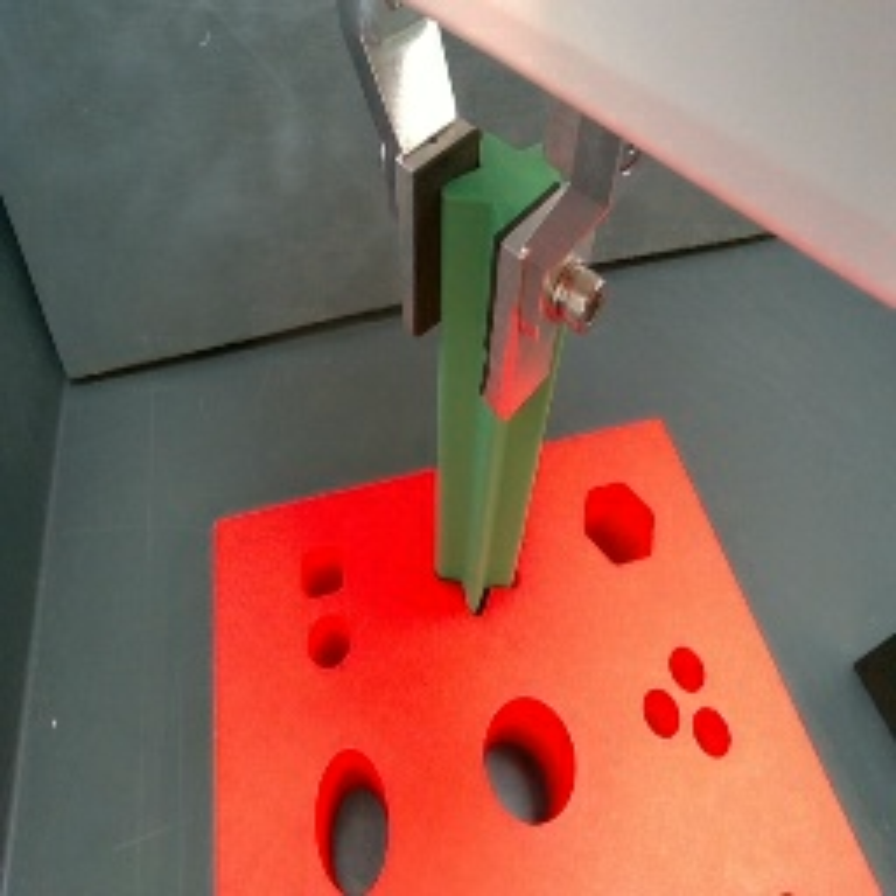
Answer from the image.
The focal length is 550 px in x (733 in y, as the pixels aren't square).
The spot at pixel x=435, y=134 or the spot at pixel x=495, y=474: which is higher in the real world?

The spot at pixel x=435, y=134.

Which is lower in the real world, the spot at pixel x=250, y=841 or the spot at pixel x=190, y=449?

The spot at pixel x=190, y=449.

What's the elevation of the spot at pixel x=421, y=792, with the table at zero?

4.9 cm.

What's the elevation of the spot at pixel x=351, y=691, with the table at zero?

4.9 cm.

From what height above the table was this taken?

27.1 cm.

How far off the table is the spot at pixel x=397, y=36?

21.5 cm.

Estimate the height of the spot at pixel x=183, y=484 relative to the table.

0.0 cm.

